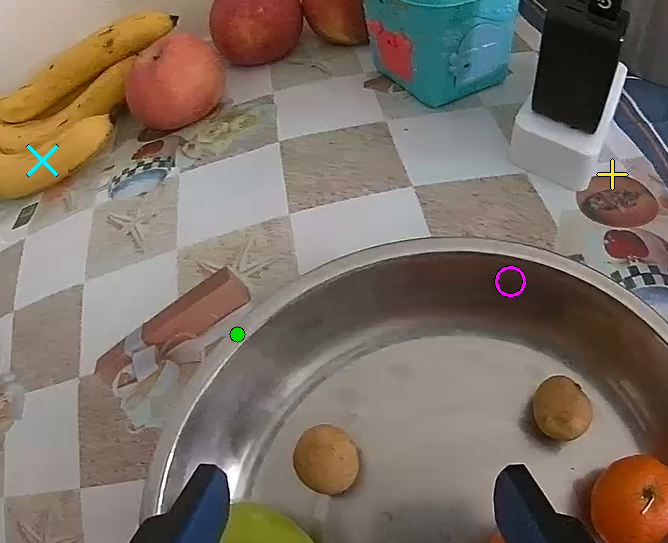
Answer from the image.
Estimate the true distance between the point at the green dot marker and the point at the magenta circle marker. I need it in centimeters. 11.3 centimeters
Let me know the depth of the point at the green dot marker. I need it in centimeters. 17.8 centimeters
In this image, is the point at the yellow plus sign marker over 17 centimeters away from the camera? yes
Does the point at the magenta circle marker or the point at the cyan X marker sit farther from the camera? the point at the cyan X marker
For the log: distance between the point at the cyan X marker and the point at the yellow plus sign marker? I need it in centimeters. 39.2 centimeters
